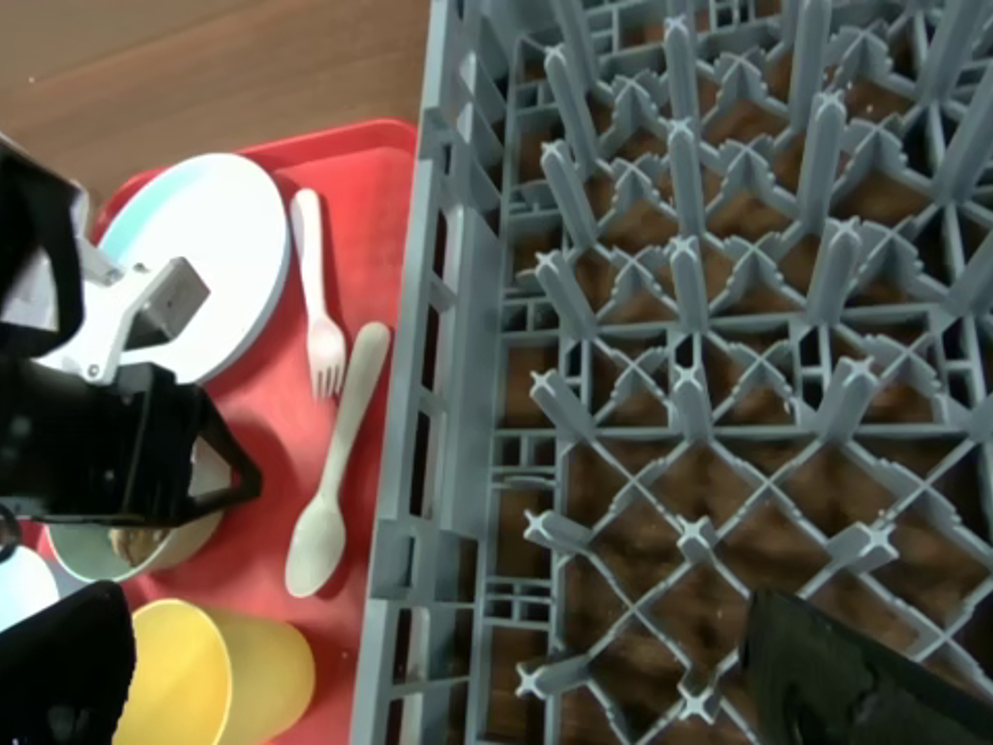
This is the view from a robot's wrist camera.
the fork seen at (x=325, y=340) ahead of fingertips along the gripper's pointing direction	305 millimeters
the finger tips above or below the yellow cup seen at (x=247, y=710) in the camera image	above
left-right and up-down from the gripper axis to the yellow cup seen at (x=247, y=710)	left: 81 millimeters, down: 177 millimeters
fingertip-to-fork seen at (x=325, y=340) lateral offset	left: 69 millimeters
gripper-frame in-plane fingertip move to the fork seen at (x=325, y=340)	left: 69 millimeters, down: 81 millimeters
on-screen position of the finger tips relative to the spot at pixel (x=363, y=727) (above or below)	above
